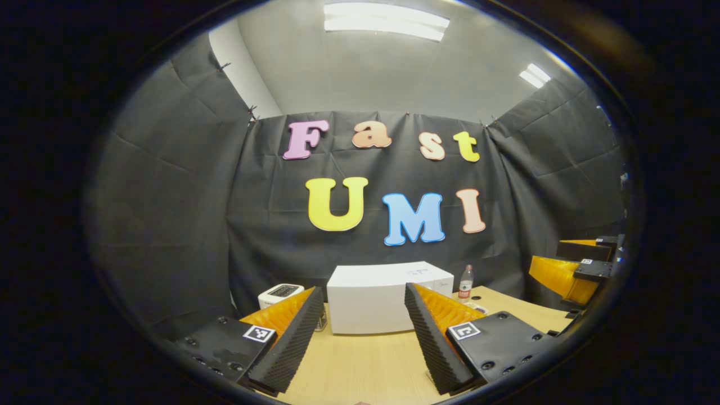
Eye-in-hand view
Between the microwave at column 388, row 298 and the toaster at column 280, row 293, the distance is 43.0 centimetres.
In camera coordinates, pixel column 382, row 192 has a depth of 102.7 centimetres.
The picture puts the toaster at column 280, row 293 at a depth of 59.8 centimetres.
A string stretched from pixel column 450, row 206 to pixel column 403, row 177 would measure 36.8 centimetres.
